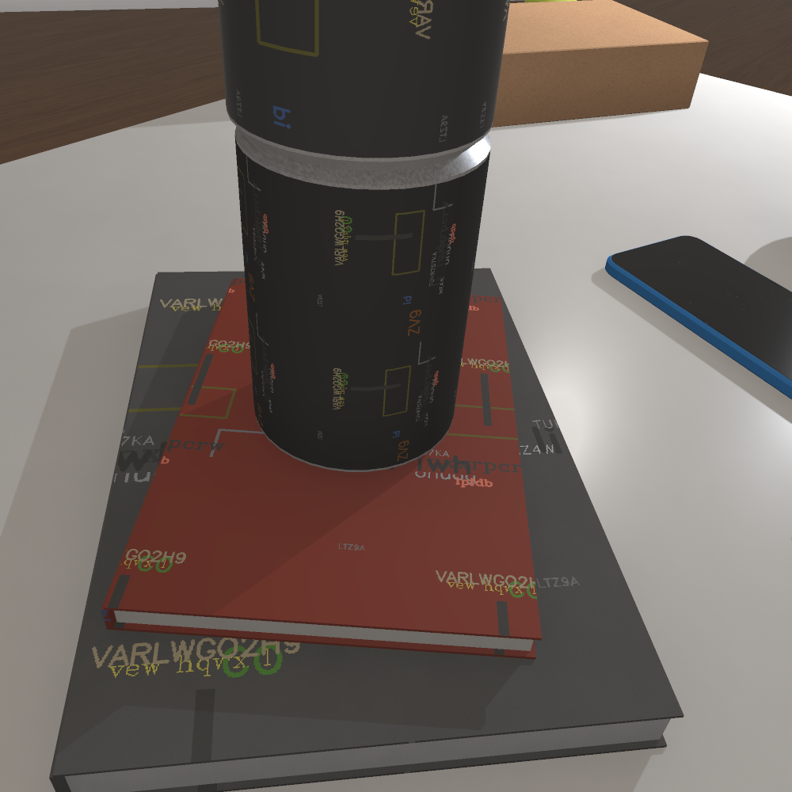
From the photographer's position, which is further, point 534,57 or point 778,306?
point 534,57

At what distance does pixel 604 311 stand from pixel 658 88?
0.34 meters

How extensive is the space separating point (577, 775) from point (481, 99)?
0.19m

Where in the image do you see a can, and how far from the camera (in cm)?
(357, 302), 22.1 cm

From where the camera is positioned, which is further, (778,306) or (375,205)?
(778,306)

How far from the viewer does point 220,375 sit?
0.31m

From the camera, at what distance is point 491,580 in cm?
23.6

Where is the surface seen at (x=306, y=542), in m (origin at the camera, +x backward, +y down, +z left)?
(-0.243, 0.046, 0.028)

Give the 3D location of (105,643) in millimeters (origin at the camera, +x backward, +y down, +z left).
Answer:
(-224, 71, 83)

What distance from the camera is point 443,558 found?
24.2cm

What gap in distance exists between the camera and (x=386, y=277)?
217mm

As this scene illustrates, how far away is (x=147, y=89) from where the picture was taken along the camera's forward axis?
249.1 centimetres

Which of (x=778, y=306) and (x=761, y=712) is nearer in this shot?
(x=761, y=712)

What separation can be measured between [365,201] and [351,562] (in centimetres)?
10.8

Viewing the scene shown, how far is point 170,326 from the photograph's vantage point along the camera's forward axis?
34.8cm

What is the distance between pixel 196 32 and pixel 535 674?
3266mm

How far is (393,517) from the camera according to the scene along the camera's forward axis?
0.833 ft

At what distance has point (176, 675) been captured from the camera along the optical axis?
0.714 feet
